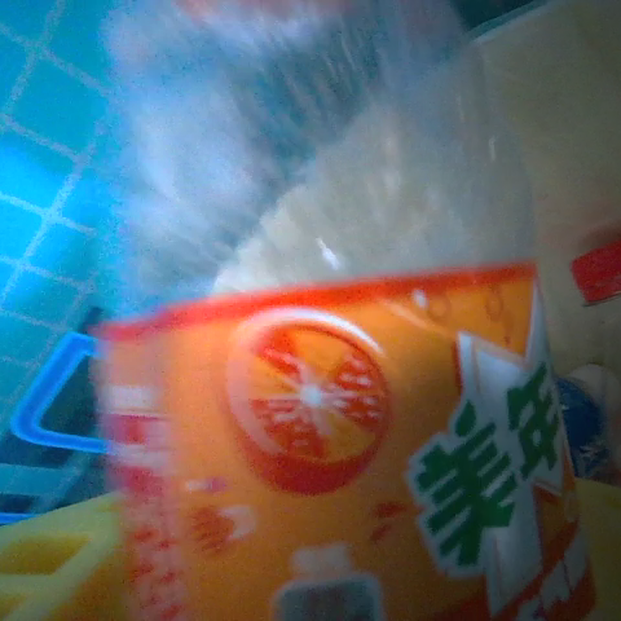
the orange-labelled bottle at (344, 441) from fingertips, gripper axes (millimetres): 3 to the left; 38 up; 28 back
